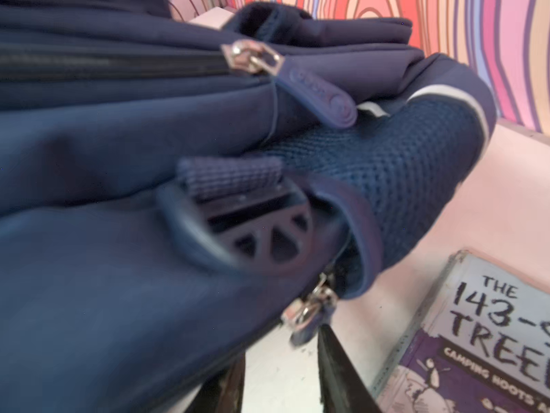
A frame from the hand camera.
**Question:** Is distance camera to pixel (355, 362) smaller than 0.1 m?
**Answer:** No

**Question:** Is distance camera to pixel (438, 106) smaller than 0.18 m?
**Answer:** Yes

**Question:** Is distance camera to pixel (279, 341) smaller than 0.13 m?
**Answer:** No

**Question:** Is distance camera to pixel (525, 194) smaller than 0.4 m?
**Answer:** Yes

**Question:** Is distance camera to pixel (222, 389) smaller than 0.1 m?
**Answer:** Yes

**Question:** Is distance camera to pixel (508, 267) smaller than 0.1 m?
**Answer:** No

